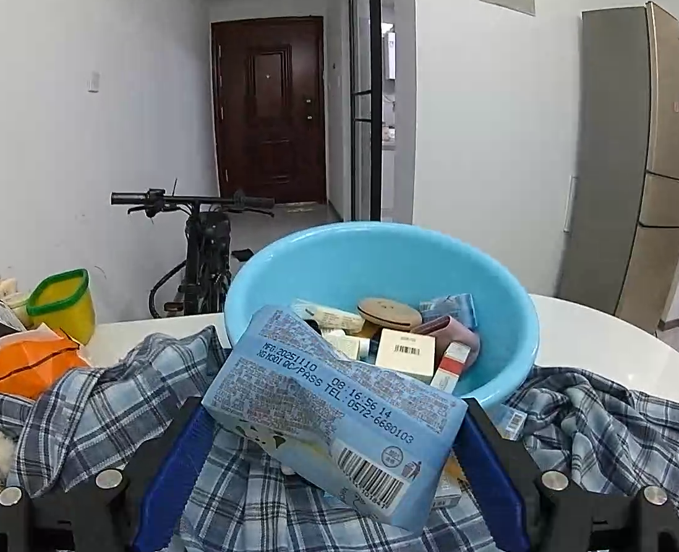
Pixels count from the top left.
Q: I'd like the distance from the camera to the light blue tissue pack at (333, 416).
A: 0.095 metres.
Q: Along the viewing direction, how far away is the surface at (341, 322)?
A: 0.428 metres.
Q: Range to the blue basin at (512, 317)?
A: 0.355 metres.
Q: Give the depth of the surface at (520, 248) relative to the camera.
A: 1.864 metres.
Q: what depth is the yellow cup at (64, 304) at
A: 0.445 metres.
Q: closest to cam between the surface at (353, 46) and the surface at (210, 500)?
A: The surface at (210, 500).
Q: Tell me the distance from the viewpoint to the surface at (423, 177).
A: 1.641 metres.
